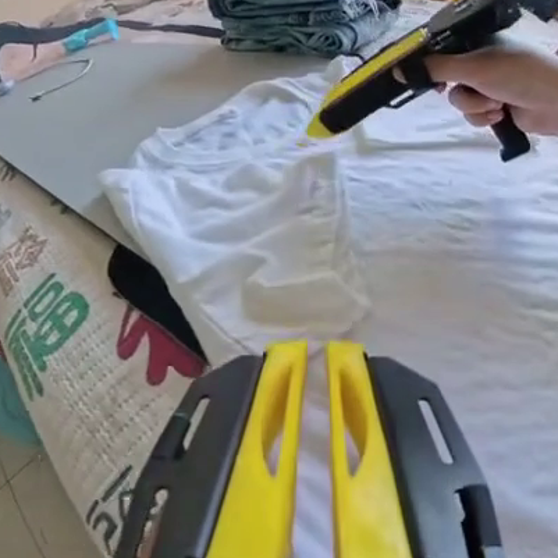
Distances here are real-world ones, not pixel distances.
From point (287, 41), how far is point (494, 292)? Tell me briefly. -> It comes to 548 mm.
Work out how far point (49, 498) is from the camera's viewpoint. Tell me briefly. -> 615 mm or so.
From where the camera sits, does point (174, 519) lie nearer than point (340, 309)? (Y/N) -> Y.
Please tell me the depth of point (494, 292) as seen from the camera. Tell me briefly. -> I'd estimate 234 mm.
